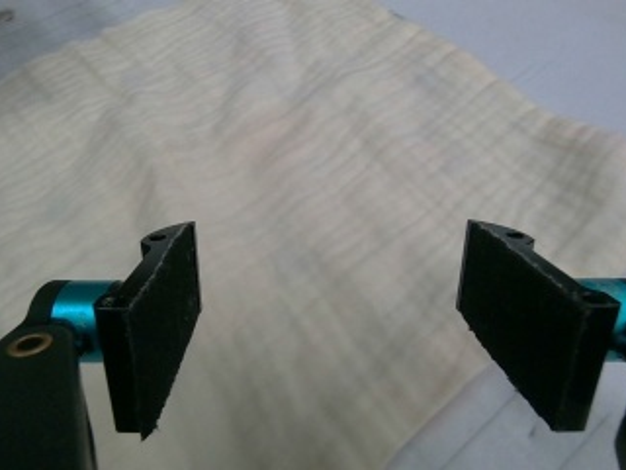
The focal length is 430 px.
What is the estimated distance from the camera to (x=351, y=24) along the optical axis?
25.1 centimetres

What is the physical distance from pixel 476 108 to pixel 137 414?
19.4 centimetres

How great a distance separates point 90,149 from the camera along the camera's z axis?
204 millimetres

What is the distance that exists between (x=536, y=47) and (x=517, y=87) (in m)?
0.04

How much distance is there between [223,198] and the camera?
182 mm

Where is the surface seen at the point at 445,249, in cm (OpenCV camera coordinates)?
(4.9, 0.5, 16.2)

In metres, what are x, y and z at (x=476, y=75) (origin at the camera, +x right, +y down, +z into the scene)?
(0.082, -0.080, 0.218)

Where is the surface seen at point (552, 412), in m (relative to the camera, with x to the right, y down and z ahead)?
(0.039, 0.029, 0.073)

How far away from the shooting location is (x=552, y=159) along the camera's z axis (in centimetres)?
18.4

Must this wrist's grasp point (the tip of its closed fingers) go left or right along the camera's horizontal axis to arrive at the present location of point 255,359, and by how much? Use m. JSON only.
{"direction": "left", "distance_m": 0.021}

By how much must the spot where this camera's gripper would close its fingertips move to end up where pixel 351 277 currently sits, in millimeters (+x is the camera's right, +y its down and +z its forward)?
(12, 9, 45)

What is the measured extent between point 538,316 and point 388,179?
0.11 m

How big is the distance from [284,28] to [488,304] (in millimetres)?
219

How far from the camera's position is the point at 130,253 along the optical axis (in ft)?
0.55

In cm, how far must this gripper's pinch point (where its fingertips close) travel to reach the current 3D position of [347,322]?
4.4

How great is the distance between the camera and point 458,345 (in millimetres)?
142

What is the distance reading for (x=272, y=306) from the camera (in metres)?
0.15

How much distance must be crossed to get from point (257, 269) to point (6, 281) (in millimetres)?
103

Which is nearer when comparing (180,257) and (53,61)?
(180,257)

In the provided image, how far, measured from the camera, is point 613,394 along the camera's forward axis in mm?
131

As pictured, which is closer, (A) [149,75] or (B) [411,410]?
(B) [411,410]

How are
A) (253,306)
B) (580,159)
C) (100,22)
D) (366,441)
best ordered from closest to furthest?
1. (366,441)
2. (253,306)
3. (580,159)
4. (100,22)

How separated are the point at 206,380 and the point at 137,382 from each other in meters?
0.07

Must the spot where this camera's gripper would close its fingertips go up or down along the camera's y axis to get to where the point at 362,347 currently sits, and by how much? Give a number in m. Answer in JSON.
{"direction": "down", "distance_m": 0.031}

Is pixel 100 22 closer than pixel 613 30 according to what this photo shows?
No

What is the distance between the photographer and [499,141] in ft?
0.63

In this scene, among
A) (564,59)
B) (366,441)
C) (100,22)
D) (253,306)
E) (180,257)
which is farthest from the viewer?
(100,22)
